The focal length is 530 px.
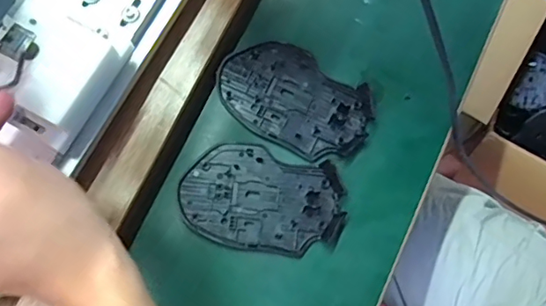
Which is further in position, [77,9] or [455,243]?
[455,243]

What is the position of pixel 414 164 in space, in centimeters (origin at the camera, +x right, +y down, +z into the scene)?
(10.8, 0.9, 40.6)

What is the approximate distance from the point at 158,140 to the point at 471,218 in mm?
342

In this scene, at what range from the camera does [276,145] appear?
0.392 metres

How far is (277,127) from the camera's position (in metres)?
0.395

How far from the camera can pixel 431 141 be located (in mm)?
410

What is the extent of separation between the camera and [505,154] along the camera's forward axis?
0.778m

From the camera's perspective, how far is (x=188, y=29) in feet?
1.275

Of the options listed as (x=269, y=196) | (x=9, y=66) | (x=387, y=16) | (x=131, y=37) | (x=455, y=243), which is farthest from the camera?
(x=455, y=243)

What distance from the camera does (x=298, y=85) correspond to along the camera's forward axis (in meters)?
0.406

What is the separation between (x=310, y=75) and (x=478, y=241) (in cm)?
26.4

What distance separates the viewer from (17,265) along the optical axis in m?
0.242

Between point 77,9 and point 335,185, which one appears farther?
point 335,185

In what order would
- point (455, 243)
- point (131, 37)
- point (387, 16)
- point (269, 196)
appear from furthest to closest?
1. point (455, 243)
2. point (387, 16)
3. point (269, 196)
4. point (131, 37)

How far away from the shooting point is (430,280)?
54.8 centimetres

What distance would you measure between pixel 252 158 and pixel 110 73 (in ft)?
0.384

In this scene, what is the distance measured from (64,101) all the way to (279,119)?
0.154m

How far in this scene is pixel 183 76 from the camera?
1.234 ft

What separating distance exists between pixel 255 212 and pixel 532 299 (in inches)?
12.45

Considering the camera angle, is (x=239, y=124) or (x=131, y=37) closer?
(x=131, y=37)

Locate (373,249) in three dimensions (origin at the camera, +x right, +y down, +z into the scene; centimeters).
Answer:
(7.3, 7.0, 38.5)

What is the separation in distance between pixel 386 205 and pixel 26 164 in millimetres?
250

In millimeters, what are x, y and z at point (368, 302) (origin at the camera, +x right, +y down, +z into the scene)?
(68, 106, 375)
